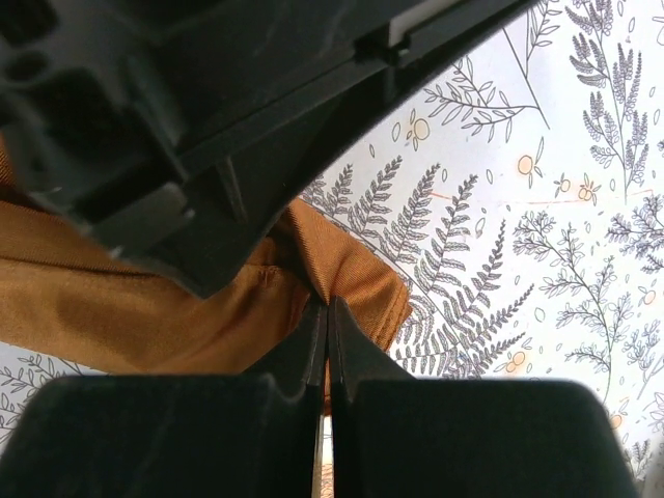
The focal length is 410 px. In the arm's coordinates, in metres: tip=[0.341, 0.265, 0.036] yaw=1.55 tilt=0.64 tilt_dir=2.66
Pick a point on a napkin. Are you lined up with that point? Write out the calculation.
Napkin: pixel (358, 265)
Spot straight below the gripper: (314, 286)
Gap right in the image ≈ 0.015 m
Gap up in the image ≈ 0.011 m
Image right, in the arm's axes = (cos(yaw), sin(yaw)) = (cos(1.55), sin(1.55)) = (0.021, 1.000)
Image up, in the arm's axes = (-sin(yaw), cos(yaw)) = (-1.000, 0.021)
Move = gap right × image right + gap up × image up = 0.015 × (0.021, 1.000) + 0.011 × (-1.000, 0.021) = (-0.011, 0.015) m
Goal = tip + move = (0.341, 0.265) + (-0.011, 0.015) = (0.330, 0.280) m
Distance to move = √((-0.011)² + 0.015²) = 0.019 m
Lined up (within 0.02 m)? 0.019 < 0.02, so yes
